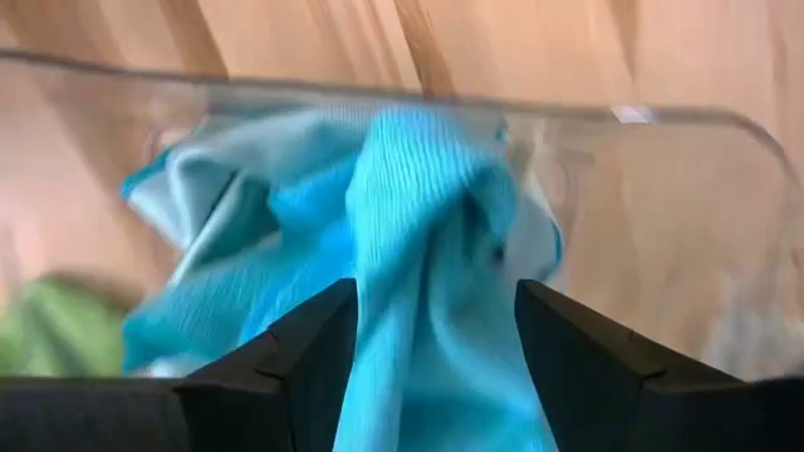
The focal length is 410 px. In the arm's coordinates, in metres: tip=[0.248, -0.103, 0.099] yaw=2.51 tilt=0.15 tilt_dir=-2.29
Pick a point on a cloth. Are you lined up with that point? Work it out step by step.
Cloth: pixel (59, 324)
Spot straight below the gripper: (435, 274)
Offset right in the picture ≈ -0.190 m
Offset up in the picture ≈ -0.049 m
Picture right, in the arm's axes = (cos(yaw), sin(yaw)) = (cos(2.51), sin(2.51)) = (-0.807, 0.590)
Picture up, in the arm's axes = (-sin(yaw), cos(yaw)) = (-0.590, -0.807)
Move = offset right × picture right + offset up × picture up = -0.190 × (-0.807, 0.590) + (-0.049) × (-0.590, -0.807) = (0.182, -0.073) m
Goal = tip + move = (0.248, -0.103) + (0.182, -0.073) = (0.430, -0.176) m
Length of the move = √(0.182² + (-0.073)²) = 0.196 m
Lined up (within 0.02 m)? 0.196 ≥ 0.02, so no
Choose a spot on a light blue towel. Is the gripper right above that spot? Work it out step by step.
Light blue towel: pixel (303, 199)
Spot straight below the gripper: (435, 274)
Offset right in the picture ≈ -0.051 m
Offset up in the picture ≈ 0.019 m
Picture right, in the arm's axes = (cos(yaw), sin(yaw)) = (cos(2.51), sin(2.51)) = (-0.807, 0.590)
Picture up, in the arm's axes = (-sin(yaw), cos(yaw)) = (-0.590, -0.807)
Move = offset right × picture right + offset up × picture up = -0.051 × (-0.807, 0.590) + 0.019 × (-0.590, -0.807) = (0.030, -0.045) m
Goal = tip + move = (0.248, -0.103) + (0.030, -0.045) = (0.278, -0.148) m
Length of the move = √(0.030² + (-0.045)²) = 0.054 m
Lined up (within 0.02 m)? 0.054 ≥ 0.02, so no
